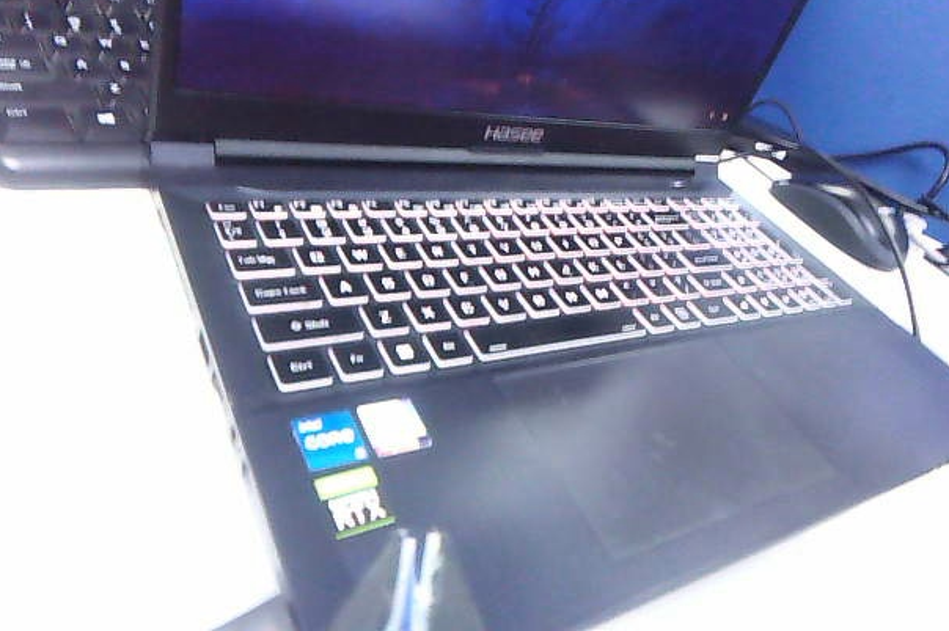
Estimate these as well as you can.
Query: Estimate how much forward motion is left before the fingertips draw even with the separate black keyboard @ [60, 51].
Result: About 0.272 meters, forward only.
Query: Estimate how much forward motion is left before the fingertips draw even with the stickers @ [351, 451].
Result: About 0.095 meters, forward only.
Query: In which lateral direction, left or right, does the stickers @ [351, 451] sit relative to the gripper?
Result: Left.
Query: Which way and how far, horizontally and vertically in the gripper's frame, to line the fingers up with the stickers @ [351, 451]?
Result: Move 0.033 meters to the left and 0.077 meters down.
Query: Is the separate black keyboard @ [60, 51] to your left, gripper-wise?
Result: yes
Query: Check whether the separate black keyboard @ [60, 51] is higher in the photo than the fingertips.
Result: Yes.
